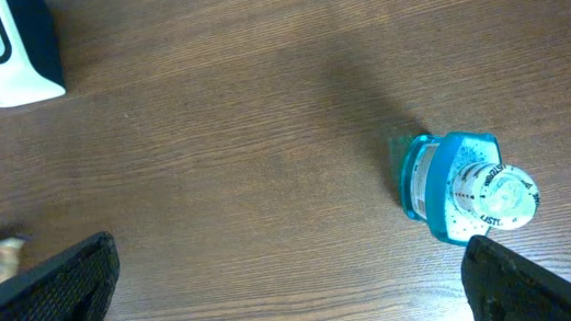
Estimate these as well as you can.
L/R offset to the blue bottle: Right: 9.2 centimetres.
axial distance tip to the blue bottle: 7.7 centimetres.
